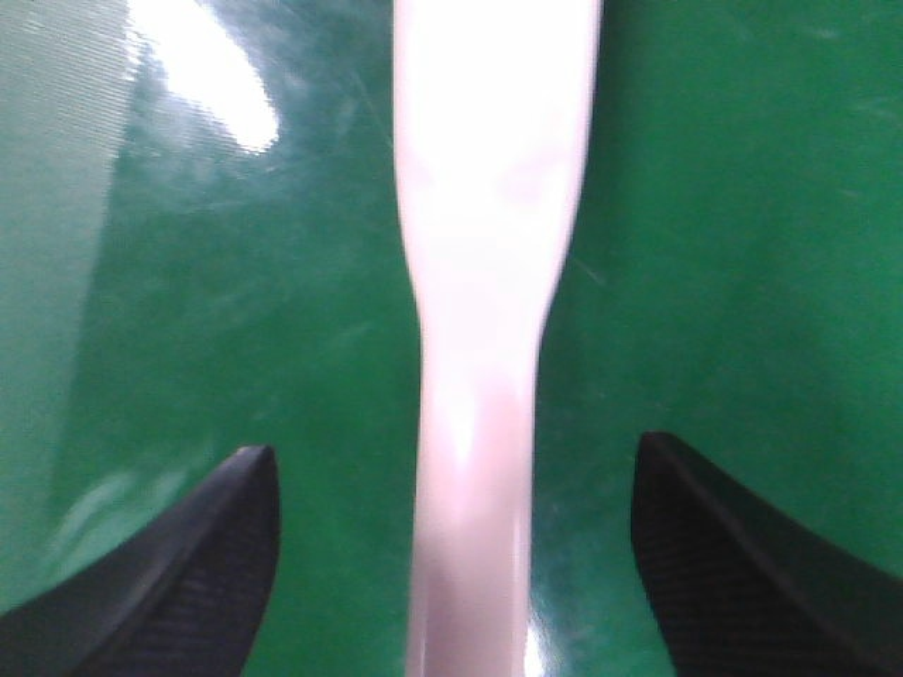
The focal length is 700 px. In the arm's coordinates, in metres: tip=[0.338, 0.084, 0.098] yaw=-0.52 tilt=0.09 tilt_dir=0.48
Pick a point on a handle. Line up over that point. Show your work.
Handle: at (487, 212)
Going straight down, the gripper lands at: (446, 425)
Gap right in the picture ~ 0.009 m
Gap up in the picture ~ 0.043 m
Picture right, in the arm's axes = (cos(yaw), sin(yaw)) = (cos(-0.52), sin(-0.52)) = (0.868, -0.497)
Picture up, in the arm's axes = (-sin(yaw), cos(yaw)) = (0.497, 0.868)
Move = gap right * picture right + gap up * picture up = 0.009 * (0.868, -0.497) + 0.043 * (0.497, 0.868) = (0.029, 0.033) m
Goal = tip + move = (0.338, 0.084) + (0.029, 0.033) = (0.367, 0.117) m
Length of the move = sqrt(0.029**2 + 0.033**2) = 0.044 m
Lined up already (within 0.02 m)? 0.044 >= 0.02, so no
